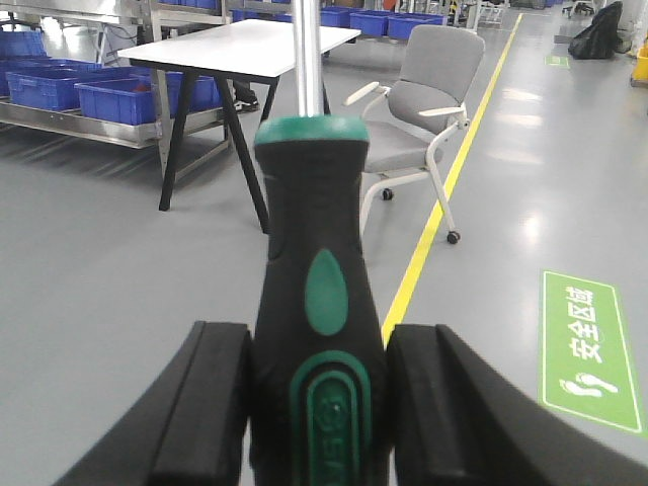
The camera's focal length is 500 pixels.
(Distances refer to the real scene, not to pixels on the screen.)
Operator: what is distance between point (282,119) and point (402,201)
Tell me briefly.
Robot: The Euclidean distance from point (282,119) to point (402,201) measures 245 cm.
Operator: Any idea how far point (162,253) is from point (406,304)? Use a full sentence.
Robot: The vector from point (162,253) to point (406,304) has a length of 99 cm.
Operator: Given point (406,304) and point (193,343), return the one closer to the camera. Use a full sentence.
Robot: Of point (406,304) and point (193,343), the one in front from the camera's view is point (193,343).
Operator: quick q: point (282,119) farther from cam than point (92,400)? Return a boolean.
Robot: false
Operator: Where along the depth axis is point (162,253), counting from the camera? Tell me briefly.
Robot: The distance between the lens and point (162,253) is 204 cm.
Operator: Estimate how far from the lens point (592,301) is. Tell me briefly.
Robot: The z-distance from the camera to point (592,301) is 185 cm.
